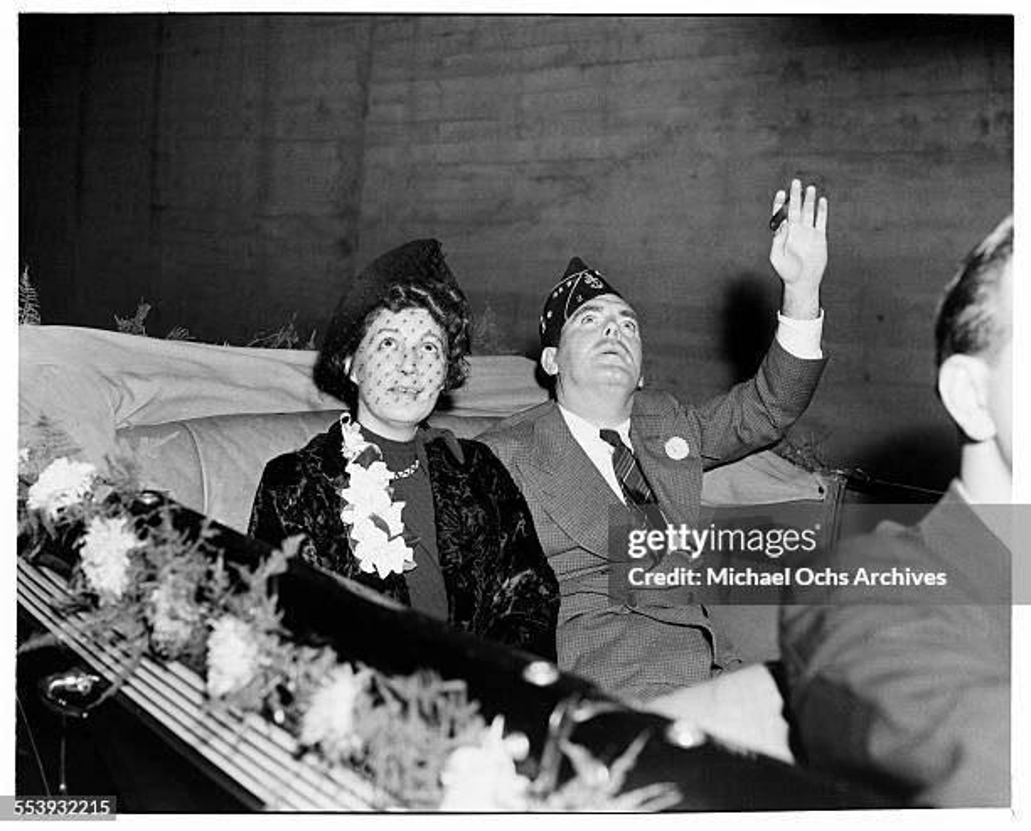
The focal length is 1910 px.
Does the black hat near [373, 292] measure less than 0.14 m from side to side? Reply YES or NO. NO
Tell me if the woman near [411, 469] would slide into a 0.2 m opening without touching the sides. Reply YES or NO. NO
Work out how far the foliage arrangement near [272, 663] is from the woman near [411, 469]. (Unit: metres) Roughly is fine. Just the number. 0.5
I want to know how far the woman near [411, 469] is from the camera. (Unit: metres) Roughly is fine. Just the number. 2.9
